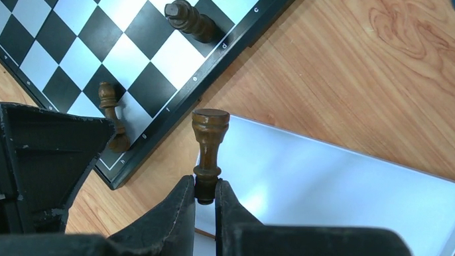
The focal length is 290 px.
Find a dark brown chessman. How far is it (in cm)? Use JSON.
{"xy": [119, 144], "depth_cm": 23.8}
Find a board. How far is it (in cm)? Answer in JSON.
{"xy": [72, 40], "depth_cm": 23.6}
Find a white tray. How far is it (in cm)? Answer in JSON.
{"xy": [305, 182], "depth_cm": 21.7}
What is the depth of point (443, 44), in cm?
18.0
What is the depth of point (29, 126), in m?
0.160
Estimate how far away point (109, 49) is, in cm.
22.8
